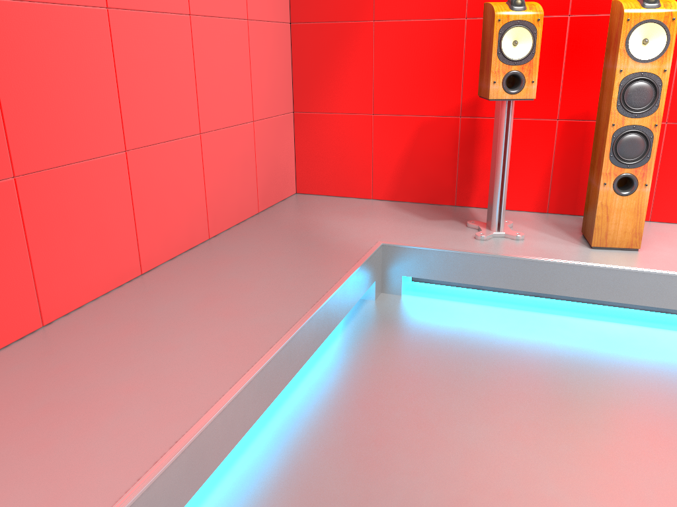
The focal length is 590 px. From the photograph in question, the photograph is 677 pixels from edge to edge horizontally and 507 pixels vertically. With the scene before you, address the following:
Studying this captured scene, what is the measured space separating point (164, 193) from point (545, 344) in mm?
1665

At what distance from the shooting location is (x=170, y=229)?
252 centimetres

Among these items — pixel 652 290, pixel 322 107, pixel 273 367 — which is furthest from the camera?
pixel 322 107

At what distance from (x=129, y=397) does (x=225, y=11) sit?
6.32ft

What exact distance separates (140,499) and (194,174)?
1.69 m

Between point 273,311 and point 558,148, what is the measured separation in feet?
6.18

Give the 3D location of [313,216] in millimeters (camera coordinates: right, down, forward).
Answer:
(-138, -203, 3188)

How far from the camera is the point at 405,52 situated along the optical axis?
10.5 ft

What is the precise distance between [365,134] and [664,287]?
177 centimetres

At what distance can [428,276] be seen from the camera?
270 centimetres

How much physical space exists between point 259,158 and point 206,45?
72 centimetres

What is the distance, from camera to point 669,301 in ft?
7.74

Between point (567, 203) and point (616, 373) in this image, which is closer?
point (616, 373)

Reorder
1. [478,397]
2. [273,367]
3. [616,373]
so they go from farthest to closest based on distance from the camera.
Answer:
[616,373] > [478,397] > [273,367]

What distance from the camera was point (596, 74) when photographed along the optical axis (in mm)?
2900

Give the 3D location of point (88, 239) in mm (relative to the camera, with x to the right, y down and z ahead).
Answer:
(-887, -48, 2078)

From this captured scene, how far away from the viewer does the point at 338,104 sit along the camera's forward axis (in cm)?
341

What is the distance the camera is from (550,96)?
300 cm

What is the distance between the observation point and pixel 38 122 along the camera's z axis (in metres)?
1.83

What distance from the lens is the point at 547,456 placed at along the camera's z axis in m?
1.68

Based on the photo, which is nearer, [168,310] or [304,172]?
[168,310]

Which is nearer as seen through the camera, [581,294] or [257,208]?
[581,294]

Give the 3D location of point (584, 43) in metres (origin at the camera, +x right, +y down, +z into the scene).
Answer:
(1.20, -1.03, 2.87)
